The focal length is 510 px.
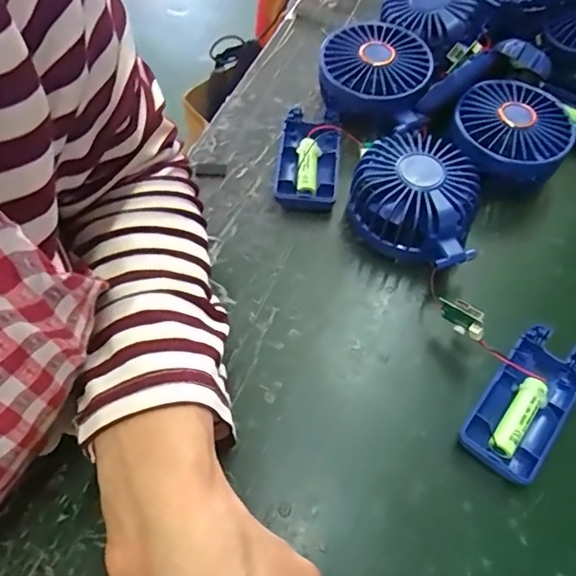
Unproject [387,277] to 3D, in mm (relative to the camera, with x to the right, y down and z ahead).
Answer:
(70, -7, 343)

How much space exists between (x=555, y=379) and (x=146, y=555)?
0.24m

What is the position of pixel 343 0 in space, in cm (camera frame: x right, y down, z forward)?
(5.6, -28.0, 49.8)

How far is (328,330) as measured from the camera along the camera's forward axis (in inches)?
12.76

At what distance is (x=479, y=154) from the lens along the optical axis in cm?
35.2

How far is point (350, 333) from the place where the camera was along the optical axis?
0.32 m

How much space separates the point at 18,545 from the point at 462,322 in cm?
26.2

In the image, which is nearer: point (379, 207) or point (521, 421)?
point (521, 421)

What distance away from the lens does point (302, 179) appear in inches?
14.39

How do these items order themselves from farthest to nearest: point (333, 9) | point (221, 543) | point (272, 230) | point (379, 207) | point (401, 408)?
1. point (333, 9)
2. point (272, 230)
3. point (379, 207)
4. point (401, 408)
5. point (221, 543)

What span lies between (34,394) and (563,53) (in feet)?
1.50

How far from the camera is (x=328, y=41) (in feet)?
1.34

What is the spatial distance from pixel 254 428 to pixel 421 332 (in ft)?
0.41

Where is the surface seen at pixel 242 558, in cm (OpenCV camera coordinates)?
(-1.6, 10.0, 18.8)

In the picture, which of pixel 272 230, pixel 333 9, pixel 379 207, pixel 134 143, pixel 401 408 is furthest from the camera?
pixel 333 9

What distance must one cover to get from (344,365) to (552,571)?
15.6 centimetres

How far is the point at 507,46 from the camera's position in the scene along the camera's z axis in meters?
0.38

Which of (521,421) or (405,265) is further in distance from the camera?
(405,265)

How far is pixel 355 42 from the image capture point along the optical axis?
40.1 centimetres

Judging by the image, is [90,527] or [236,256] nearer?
[90,527]

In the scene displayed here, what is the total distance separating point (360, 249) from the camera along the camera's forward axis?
35.7 centimetres

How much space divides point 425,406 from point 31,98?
0.24 meters

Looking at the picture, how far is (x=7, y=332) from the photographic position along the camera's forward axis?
0.19 m
